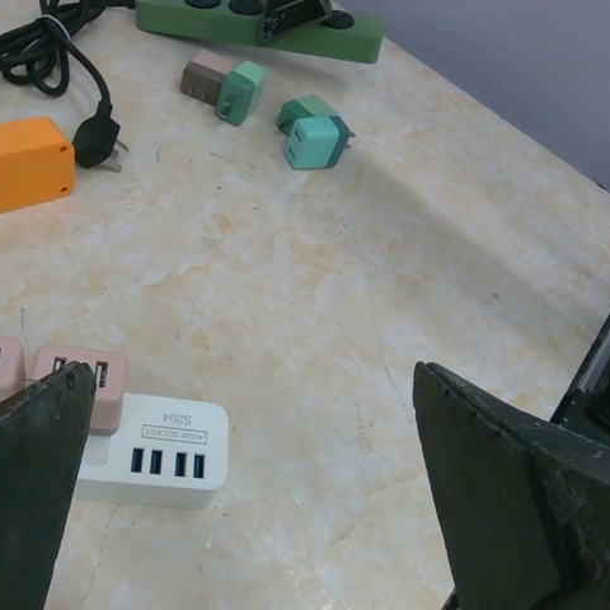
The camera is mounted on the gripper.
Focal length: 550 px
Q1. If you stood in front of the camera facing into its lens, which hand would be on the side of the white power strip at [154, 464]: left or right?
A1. right

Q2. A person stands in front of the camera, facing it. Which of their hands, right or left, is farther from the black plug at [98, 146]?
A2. left

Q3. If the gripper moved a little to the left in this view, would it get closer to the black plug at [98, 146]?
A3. yes

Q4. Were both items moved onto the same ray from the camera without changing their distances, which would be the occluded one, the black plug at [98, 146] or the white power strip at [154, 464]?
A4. the black plug

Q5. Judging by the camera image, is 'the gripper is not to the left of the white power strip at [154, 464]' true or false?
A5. true

